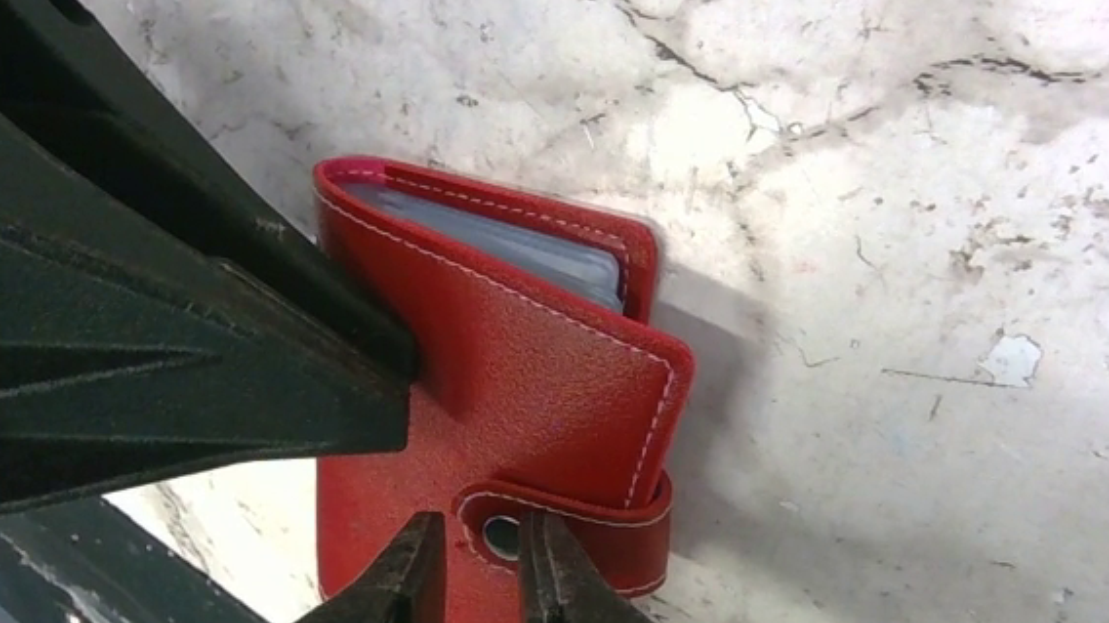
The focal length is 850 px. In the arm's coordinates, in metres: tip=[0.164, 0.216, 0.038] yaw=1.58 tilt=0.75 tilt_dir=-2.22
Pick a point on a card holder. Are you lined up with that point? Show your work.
Card holder: pixel (549, 393)
Going straight down, the gripper lands at: (504, 513)
Offset right in the image ≈ 0.007 m
Offset up in the image ≈ 0.024 m
Image right, in the arm's axes = (cos(yaw), sin(yaw)) = (cos(1.58), sin(1.58)) = (-0.009, 1.000)
Image up, in the arm's axes = (-sin(yaw), cos(yaw)) = (-1.000, -0.009)
Move = offset right × image right + offset up × image up = 0.007 × (-0.009, 1.000) + 0.024 × (-1.000, -0.009) = (-0.024, 0.007) m
Goal = tip + move = (0.164, 0.216) + (-0.024, 0.007) = (0.140, 0.223) m
Distance to move = √((-0.024)² + 0.007²) = 0.025 m
Lined up (within 0.02 m)? 0.025 ≥ 0.02, so no
